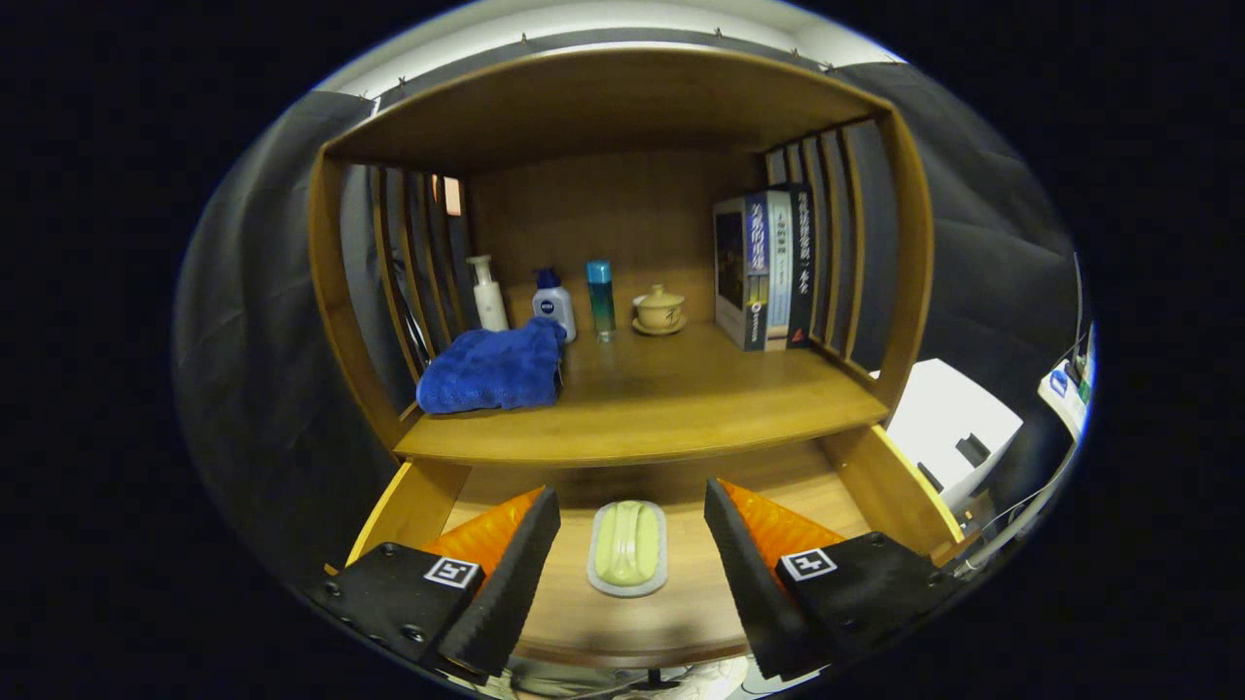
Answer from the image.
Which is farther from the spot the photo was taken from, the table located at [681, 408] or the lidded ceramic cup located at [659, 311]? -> The lidded ceramic cup sits farther back.
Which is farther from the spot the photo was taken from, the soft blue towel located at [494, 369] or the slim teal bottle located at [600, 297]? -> The slim teal bottle sits farther back.
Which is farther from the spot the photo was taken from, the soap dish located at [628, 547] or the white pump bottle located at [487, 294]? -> The white pump bottle sits farther back.
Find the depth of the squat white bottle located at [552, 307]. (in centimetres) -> It's roughly 48.7 centimetres from the lens.
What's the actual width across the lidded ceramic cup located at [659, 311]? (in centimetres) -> 8.0 centimetres or so.
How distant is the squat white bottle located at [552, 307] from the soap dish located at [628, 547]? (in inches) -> Straight line: 15.7 inches.
